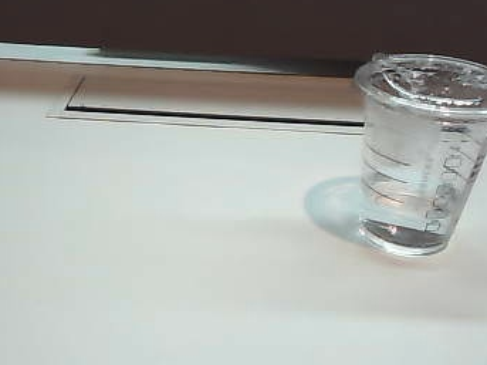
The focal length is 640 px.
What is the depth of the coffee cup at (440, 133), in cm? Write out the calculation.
Physical size ≈ 12.7 cm
Edge pixels: (440, 56), (440, 250)
Size in pixels = 250 − 56 = 194 px
Distance = focal length × physical size / size in pixels = 640 × 12.7 / 194 = 41.9 cm
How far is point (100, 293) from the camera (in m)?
0.39
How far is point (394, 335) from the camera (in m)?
0.36
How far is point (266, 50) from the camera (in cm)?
74.0
